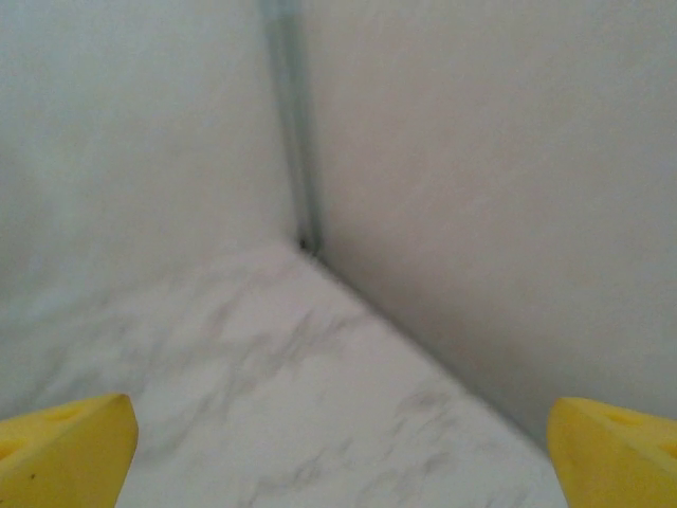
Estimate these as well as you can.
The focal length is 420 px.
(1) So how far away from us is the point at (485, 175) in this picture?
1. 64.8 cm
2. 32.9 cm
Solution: 2
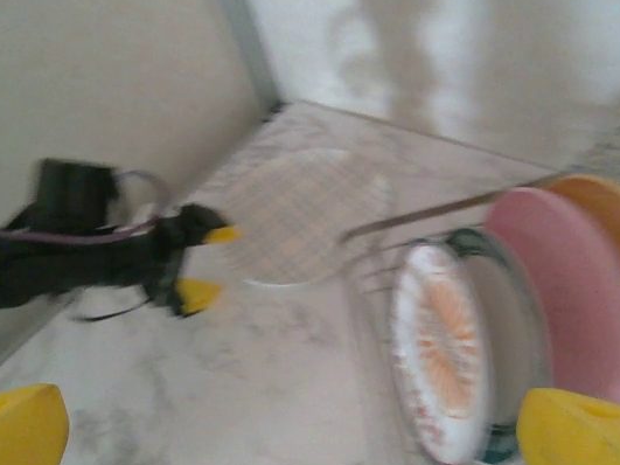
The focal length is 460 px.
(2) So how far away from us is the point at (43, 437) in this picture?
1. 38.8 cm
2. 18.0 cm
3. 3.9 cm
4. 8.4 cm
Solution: 4
